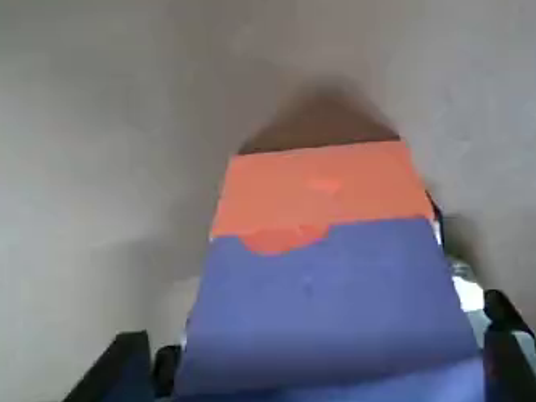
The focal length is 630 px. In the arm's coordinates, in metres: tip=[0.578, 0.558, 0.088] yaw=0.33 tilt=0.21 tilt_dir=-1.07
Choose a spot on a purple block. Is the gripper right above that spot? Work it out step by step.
Purple block: pixel (324, 332)
Where the gripper would land: (322, 342)
Offset right in the picture: about 0.002 m
Offset up in the picture: about 0.021 m
Picture right, in the arm's axes = (cos(yaw), sin(yaw)) = (cos(0.33), sin(0.33)) = (0.946, 0.324)
Picture up, in the arm's axes = (-sin(yaw), cos(yaw)) = (-0.324, 0.946)
Move = offset right * picture right + offset up * picture up = 0.002 * (0.946, 0.324) + 0.021 * (-0.324, 0.946) = (-0.005, 0.021) m
Target = tip + move = (0.578, 0.558) + (-0.005, 0.021) = (0.573, 0.579) m
Length of the move = sqrt((-0.005)^2 + 0.021^2) = 0.022 m
Lined up (within 0.02 m)? 0.022 >= 0.02, so no
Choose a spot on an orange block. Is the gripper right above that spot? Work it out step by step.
Orange block: pixel (321, 187)
Where the gripper would land: (322, 342)
Offset right in the picture: about 0.001 m
Offset up in the picture: about 0.023 m
Picture right, in the arm's axes = (cos(yaw), sin(yaw)) = (cos(0.33), sin(0.33)) = (0.946, 0.324)
Picture up, in the arm's axes = (-sin(yaw), cos(yaw)) = (-0.324, 0.946)
Move = offset right * picture right + offset up * picture up = 0.001 * (0.946, 0.324) + 0.023 * (-0.324, 0.946) = (-0.007, 0.022) m
Target = tip + move = (0.578, 0.558) + (-0.007, 0.022) = (0.571, 0.580) m
Length of the move = sqrt((-0.007)^2 + 0.022^2) = 0.023 m
Lined up (within 0.02 m)? 0.023 >= 0.02, so no
